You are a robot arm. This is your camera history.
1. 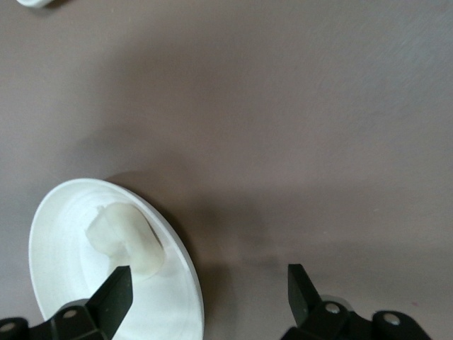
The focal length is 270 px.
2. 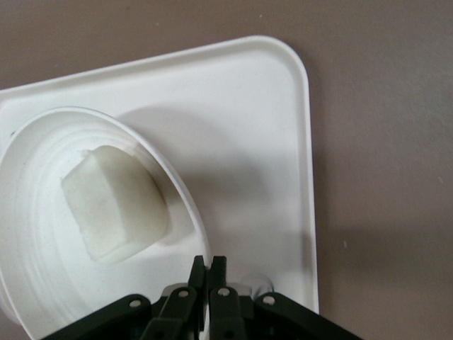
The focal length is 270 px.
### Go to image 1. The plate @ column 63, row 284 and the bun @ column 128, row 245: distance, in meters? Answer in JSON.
{"estimate_m": 0.097}

